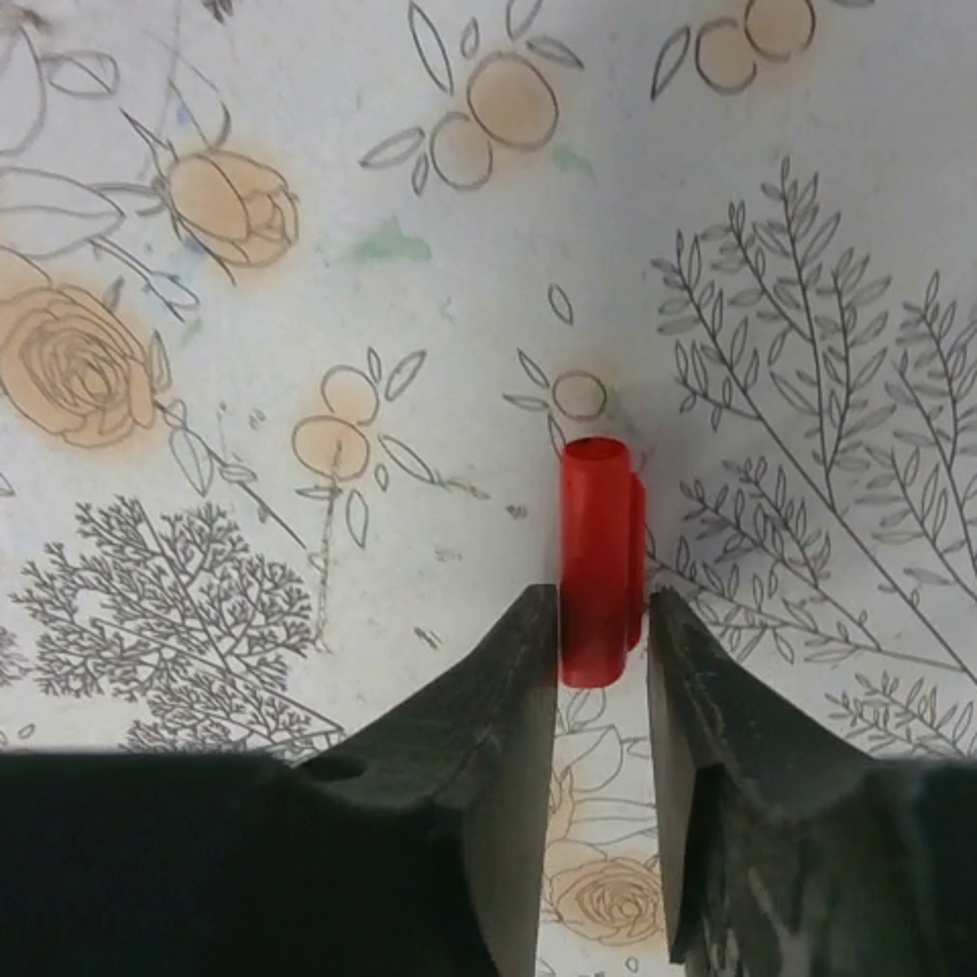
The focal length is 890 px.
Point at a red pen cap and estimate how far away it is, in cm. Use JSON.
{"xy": [599, 554], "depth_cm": 13.9}
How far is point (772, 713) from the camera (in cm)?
9.1
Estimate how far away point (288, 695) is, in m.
0.168
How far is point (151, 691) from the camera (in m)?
0.169
